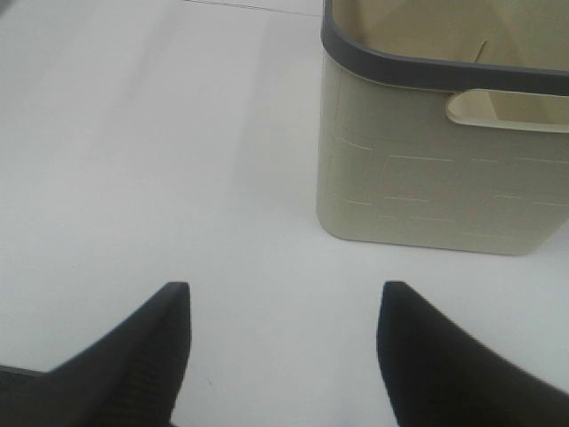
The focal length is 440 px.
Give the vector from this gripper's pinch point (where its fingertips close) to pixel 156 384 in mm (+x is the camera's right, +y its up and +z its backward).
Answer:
(-26, -7, 29)

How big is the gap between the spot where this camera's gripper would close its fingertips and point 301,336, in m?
0.256

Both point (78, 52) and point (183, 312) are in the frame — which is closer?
point (183, 312)

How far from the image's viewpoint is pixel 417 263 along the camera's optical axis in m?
0.409

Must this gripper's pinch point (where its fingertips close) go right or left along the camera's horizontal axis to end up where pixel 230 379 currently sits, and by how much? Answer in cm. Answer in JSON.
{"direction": "left", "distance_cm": 4.1}

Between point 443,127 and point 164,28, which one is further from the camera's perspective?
point 164,28

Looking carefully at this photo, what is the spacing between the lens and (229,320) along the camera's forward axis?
369mm

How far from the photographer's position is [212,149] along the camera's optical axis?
488mm

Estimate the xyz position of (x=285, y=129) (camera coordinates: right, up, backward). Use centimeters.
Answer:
(0.1, 8.0, -51.4)

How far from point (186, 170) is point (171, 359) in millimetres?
381

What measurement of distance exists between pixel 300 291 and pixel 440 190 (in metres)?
0.145

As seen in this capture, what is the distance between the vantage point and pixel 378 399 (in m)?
0.335

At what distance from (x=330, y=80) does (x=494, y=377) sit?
240 mm

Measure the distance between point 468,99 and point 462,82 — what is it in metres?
0.040

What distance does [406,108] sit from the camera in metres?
0.276

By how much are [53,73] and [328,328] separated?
1.492 ft

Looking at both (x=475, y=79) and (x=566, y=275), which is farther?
(x=566, y=275)

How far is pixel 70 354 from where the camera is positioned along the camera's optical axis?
34.9 centimetres

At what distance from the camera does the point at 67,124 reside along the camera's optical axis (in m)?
0.503

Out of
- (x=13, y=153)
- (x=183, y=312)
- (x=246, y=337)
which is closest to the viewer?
(x=183, y=312)

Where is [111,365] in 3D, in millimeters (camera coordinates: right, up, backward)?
(-30, -29, -77)

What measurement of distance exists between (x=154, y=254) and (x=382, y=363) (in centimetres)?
32.2

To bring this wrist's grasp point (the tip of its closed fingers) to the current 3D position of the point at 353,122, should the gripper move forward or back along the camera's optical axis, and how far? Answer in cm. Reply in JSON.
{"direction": "forward", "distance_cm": 17.5}

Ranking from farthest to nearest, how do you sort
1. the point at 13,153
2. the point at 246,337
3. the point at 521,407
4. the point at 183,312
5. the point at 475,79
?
the point at 13,153 > the point at 246,337 > the point at 475,79 > the point at 183,312 > the point at 521,407

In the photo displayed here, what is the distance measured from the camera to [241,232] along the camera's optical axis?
42.3 centimetres

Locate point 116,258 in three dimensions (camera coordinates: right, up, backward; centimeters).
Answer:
(-15.1, -5.4, -40.1)

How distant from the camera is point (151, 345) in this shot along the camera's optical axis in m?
0.088
